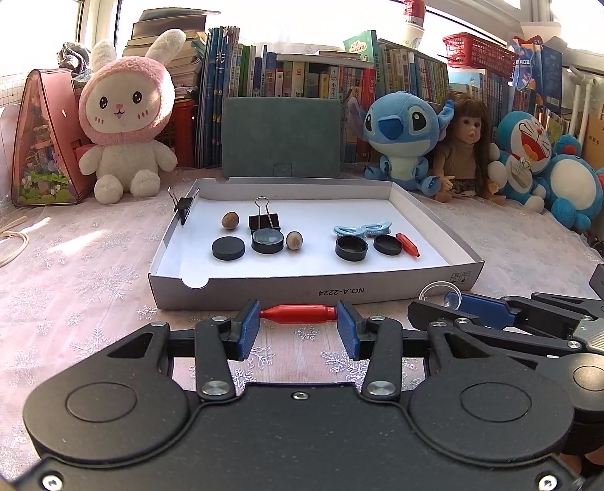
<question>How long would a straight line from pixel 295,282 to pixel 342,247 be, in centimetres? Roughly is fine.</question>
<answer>11 centimetres</answer>
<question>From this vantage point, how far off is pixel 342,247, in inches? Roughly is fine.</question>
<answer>12 inches</answer>
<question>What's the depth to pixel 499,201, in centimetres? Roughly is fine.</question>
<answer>51 centimetres</answer>
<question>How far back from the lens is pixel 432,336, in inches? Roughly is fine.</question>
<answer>3 inches</answer>
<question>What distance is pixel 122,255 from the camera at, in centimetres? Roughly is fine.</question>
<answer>25 centimetres</answer>
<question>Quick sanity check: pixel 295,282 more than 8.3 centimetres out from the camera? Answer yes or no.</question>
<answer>yes</answer>
